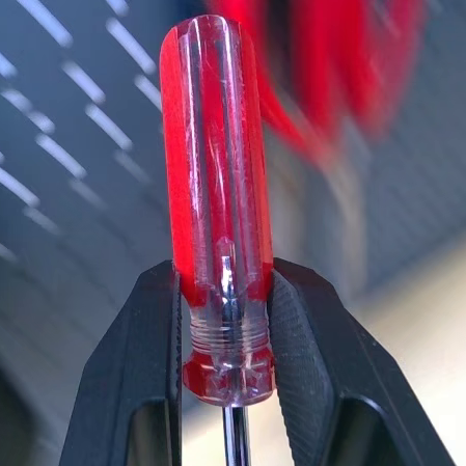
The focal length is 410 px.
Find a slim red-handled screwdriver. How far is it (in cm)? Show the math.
Position in the image: (214, 144)
Edges: (174, 252), (270, 244)
Span in the image = √((270 - 174)² + (252 - 244)²) = 96 px
Physical span ≈ 2.2 cm
Depth = focal length · physical span / span in the image = 410 · 2.2 / 96 = 9.4 cm
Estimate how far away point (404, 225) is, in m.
0.238
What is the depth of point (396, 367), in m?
0.064
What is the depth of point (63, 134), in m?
0.159
